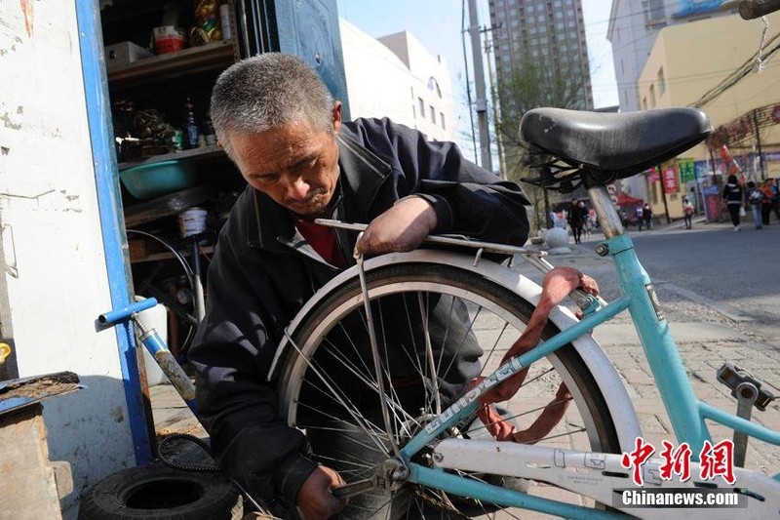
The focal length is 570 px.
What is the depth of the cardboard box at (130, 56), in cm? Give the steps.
Edge pixels: (106, 63), (151, 52)
Physical size ≈ 32.9 cm
Size in the image = √((151 - 106)² + (63 - 52)²) = 46 px
Depth = focal length · physical size / size in the image = 570 · 32.9 / 46 = 407.7 cm
